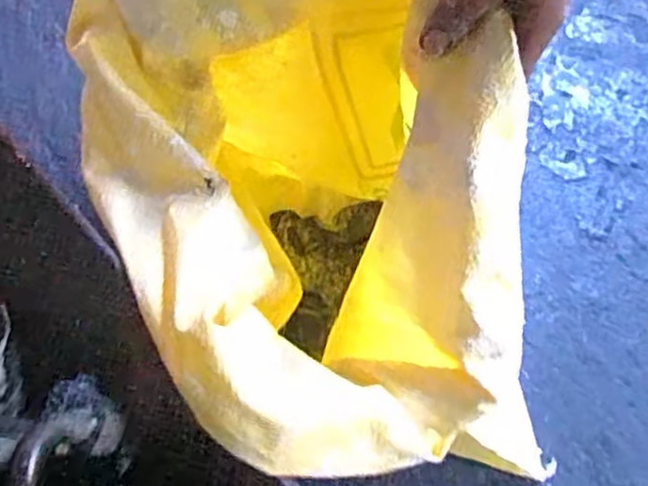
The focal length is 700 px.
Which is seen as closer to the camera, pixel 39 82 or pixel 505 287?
pixel 505 287

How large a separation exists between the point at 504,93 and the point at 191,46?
0.218m

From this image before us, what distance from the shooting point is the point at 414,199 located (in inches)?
16.03

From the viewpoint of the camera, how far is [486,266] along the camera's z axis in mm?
383

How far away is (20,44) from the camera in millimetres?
983

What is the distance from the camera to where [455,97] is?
1.213 feet

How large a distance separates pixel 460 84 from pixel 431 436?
21.2 centimetres

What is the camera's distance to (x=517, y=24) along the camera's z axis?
1.161 ft

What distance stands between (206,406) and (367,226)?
495 mm

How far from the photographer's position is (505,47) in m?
0.358

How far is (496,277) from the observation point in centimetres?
38.7

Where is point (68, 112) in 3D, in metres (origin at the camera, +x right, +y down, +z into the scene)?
(-0.372, -0.191, 1.011)

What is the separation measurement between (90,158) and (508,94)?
27.4cm

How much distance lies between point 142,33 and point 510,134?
0.824 ft

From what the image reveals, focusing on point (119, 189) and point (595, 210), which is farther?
point (595, 210)

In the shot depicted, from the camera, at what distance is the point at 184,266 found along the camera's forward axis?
40.7 cm

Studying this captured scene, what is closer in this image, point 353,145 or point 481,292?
point 481,292

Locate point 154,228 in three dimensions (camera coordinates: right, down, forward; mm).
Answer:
(-106, -10, 443)

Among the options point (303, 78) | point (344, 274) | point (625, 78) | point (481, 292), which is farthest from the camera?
point (625, 78)

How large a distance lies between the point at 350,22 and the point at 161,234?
25.8 centimetres

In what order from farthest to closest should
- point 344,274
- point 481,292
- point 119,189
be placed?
point 344,274
point 119,189
point 481,292

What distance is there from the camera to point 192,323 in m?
0.382

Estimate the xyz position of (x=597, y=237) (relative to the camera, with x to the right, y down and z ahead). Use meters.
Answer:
(0.357, -0.008, 0.906)
